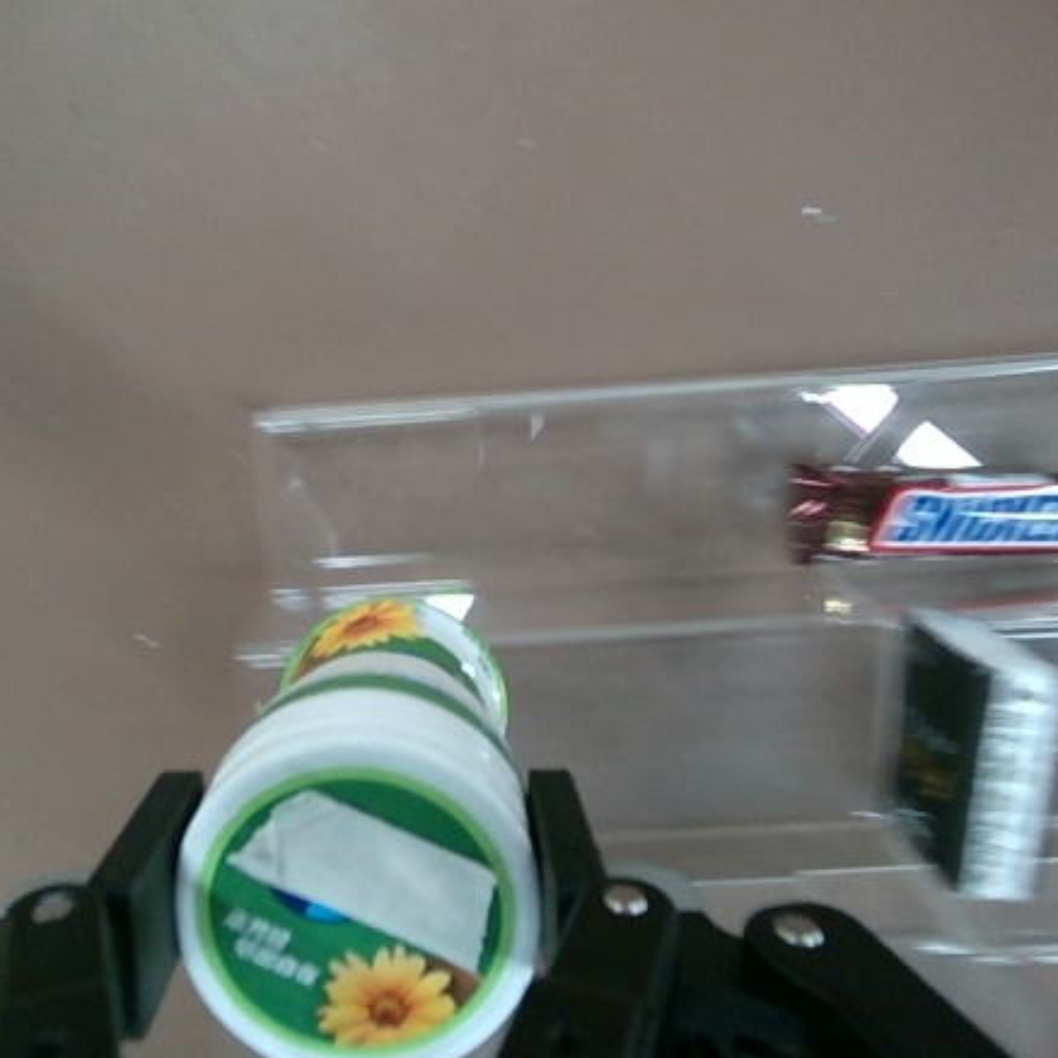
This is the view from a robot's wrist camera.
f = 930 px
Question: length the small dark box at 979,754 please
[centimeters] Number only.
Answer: 8.2

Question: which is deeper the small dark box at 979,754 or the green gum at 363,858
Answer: small dark box

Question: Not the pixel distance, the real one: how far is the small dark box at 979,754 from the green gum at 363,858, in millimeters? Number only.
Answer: 227

